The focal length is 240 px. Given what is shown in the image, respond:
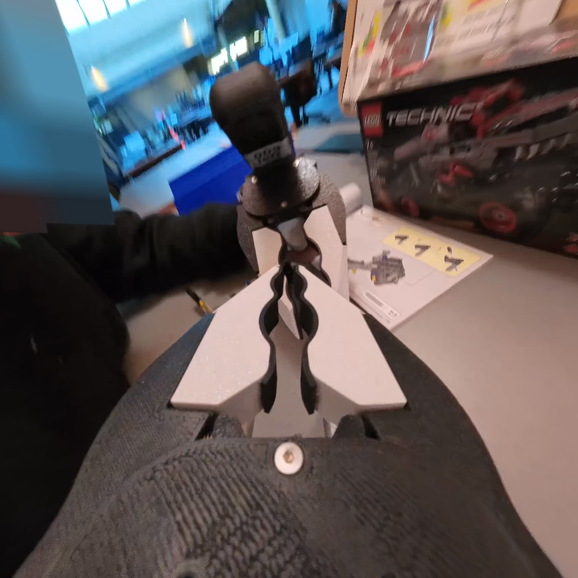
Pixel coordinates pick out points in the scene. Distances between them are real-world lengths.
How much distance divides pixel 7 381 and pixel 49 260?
0.158 meters

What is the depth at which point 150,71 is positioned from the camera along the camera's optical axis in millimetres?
4515

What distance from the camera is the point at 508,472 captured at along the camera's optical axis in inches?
5.39

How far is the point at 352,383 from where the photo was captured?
69 millimetres

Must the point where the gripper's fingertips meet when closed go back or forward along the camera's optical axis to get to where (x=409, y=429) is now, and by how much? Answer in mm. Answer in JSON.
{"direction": "back", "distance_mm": 95}

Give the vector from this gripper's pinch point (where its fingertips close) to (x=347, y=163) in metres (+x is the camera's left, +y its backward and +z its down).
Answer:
(-0.127, -0.369, -0.255)

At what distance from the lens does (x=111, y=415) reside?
6.1 cm

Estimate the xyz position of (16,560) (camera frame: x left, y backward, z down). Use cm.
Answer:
(18.3, -16.3, 18.3)

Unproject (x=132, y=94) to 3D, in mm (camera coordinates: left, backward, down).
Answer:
(2962, -4592, -3674)

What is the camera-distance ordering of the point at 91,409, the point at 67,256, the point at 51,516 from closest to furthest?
the point at 51,516
the point at 91,409
the point at 67,256

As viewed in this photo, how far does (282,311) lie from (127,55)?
6591 millimetres

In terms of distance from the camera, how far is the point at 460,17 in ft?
0.900

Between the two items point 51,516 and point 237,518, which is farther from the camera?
point 51,516

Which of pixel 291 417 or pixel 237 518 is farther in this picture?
pixel 291 417

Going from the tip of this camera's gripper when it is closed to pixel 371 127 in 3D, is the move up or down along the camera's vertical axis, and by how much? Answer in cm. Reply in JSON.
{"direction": "up", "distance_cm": 17.5}

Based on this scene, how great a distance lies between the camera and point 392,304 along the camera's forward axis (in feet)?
0.789

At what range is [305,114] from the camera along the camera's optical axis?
12.214 feet

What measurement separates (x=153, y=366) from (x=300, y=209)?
0.578 ft

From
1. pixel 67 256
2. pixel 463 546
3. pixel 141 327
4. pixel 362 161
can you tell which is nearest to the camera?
pixel 463 546

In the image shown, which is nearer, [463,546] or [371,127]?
[463,546]

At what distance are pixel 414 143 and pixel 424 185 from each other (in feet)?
0.153

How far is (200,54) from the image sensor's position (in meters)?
4.587

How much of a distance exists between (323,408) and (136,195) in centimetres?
145.2

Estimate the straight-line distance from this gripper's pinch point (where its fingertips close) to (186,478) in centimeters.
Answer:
11.9

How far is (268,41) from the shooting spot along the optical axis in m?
4.349

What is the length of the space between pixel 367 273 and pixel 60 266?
38.6 centimetres

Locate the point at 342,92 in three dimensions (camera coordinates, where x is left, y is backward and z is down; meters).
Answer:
(-0.097, -0.442, -0.359)
